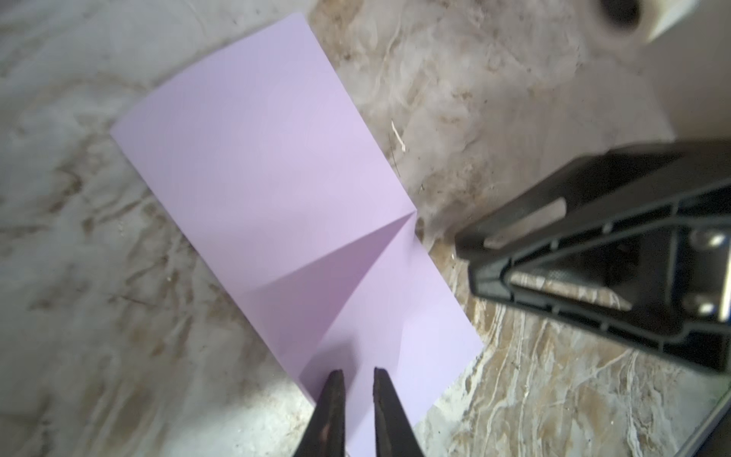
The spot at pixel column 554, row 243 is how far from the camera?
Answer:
It's about 9.7 centimetres away.
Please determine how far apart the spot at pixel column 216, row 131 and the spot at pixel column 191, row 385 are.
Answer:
Around 11.1 centimetres, point to point.
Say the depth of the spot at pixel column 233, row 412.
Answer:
Somewhere near 12.1 centimetres.
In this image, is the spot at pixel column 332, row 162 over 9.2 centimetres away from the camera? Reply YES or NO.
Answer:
YES.
